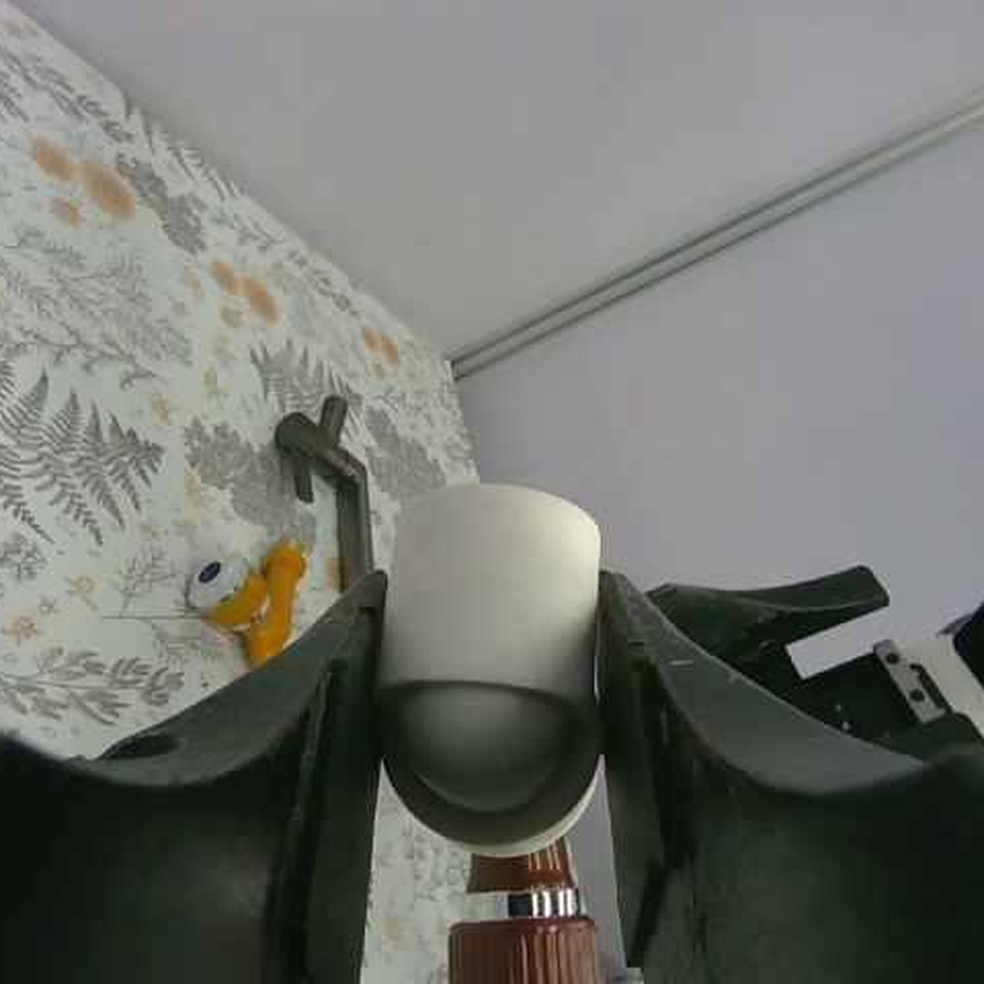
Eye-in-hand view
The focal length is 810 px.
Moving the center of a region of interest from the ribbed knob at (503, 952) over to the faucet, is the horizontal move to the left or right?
left
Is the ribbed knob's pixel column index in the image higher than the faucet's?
yes
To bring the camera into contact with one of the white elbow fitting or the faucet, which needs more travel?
the faucet
